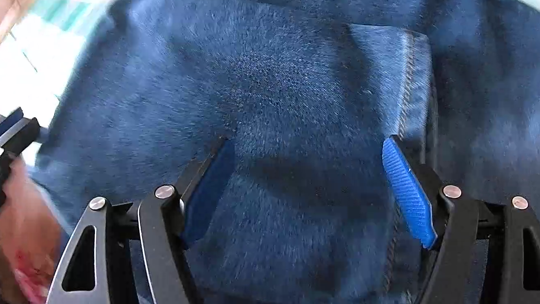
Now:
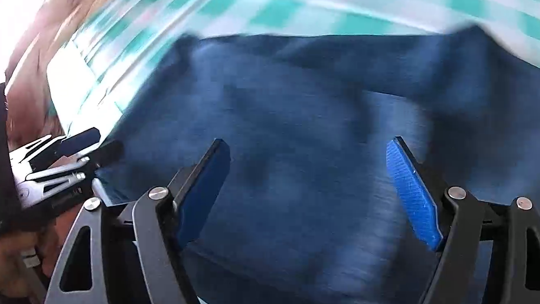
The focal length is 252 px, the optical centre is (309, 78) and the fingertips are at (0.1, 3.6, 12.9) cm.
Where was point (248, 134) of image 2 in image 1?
[203, 95]
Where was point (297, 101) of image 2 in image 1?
[264, 45]
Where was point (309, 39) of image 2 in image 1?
out of view
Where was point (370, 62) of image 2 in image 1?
out of view
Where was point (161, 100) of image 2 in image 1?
[95, 73]
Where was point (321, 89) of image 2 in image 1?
[295, 23]
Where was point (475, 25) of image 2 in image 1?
out of view
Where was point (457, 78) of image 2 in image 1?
[447, 9]
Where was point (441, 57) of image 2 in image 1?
out of view
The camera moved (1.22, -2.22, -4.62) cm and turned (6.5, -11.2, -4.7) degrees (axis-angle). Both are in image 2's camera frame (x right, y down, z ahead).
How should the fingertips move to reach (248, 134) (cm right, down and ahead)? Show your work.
Match in image 1: (203, 95)
Lens distortion: too large to triangulate
Depth ≈ 19.1 cm
Right of the camera ≈ -4.8 cm
Down from the camera ≈ 4.4 cm
From the fingertips = (right, down, depth) - fingertips = (-4.8, 4.4, 19.1) - (0.1, 3.6, 12.9) = (-4.9, 0.8, 6.2) cm
Between the fingers? no
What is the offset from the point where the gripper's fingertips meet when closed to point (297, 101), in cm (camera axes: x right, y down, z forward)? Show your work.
Match in image 1: (264, 45)
Lens distortion: small
With the camera's turn undone = (264, 45) rotated by (-6.5, 11.2, 4.7) degrees = (316, 73)
Parallax in y = 73 - 101 = -28 px
Pixels from centre = 73 - 78 = -5 px
Depth = (focal length · move down - pixels from centre · move ahead) / parallax = (252 · (-2.22) - (-5) · (-4.62)) / (-28) = (-559.44 - 23.1) / (-28) = -582.54 / (-28) = 20.8 cm
Right of the camera = (x - centre x) · depth / focal length = (297 - 309) · 20.8 / 252 = -1.0 cm
Down from the camera = (y - centre y) · depth / focal length = (101 - 78) · 20.8 / 252 = 1.9 cm
From the fingertips = (right, down, depth) - fingertips = (-1.0, 1.9, 20.8) - (0.1, 3.6, 12.9) = (-1.1, -1.7, 7.9) cm
Between the fingers? no
